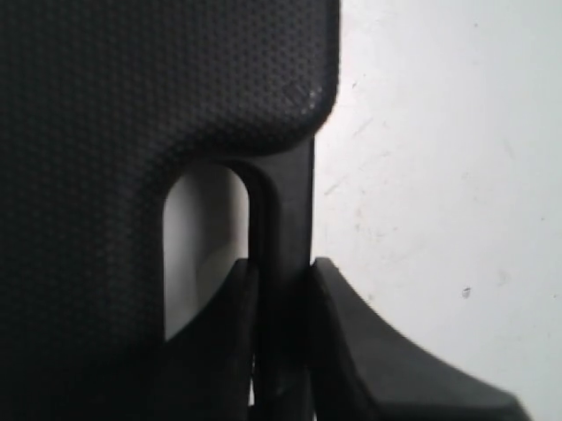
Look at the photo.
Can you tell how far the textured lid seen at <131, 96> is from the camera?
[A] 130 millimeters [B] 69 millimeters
B
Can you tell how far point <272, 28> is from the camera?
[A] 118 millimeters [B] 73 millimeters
B
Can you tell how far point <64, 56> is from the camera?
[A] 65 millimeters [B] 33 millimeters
A
